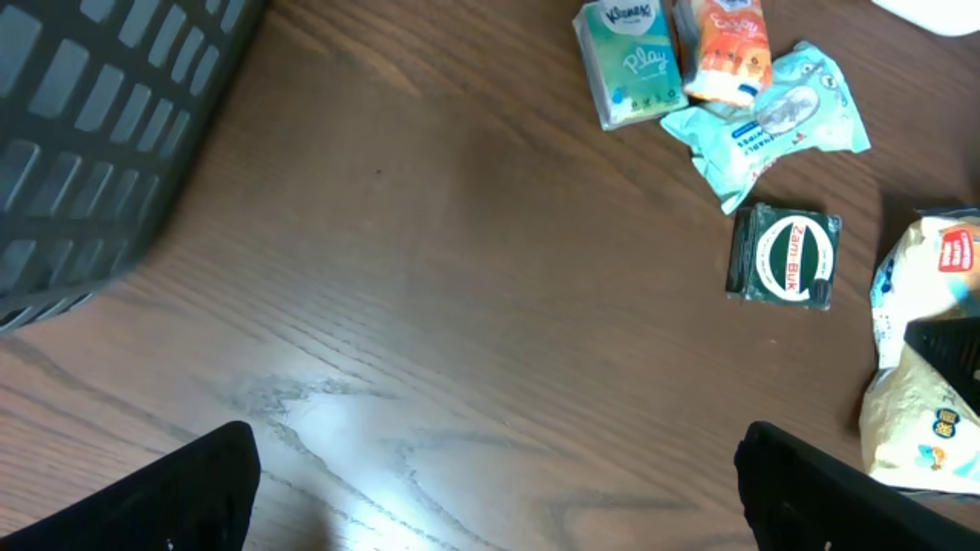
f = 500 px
Query: Work out where to send the fingers, relative to themselves, to reach the snack bag @ (723, 35).
A) left 13 cm, down 7 cm, forward 25 cm
B) left 13 cm, up 7 cm, forward 25 cm
C) right 13 cm, down 7 cm, forward 25 cm
D) right 13 cm, up 7 cm, forward 25 cm
Result: D
Query: Suppose you drive the end effector forward by 40 cm. Would you still come up short of the dark green packet?
A) No
B) Yes
Result: A
Query: teleop check: sideways distance from claw to the dark green packet?
A) left 19 cm
B) right 19 cm
Result: B
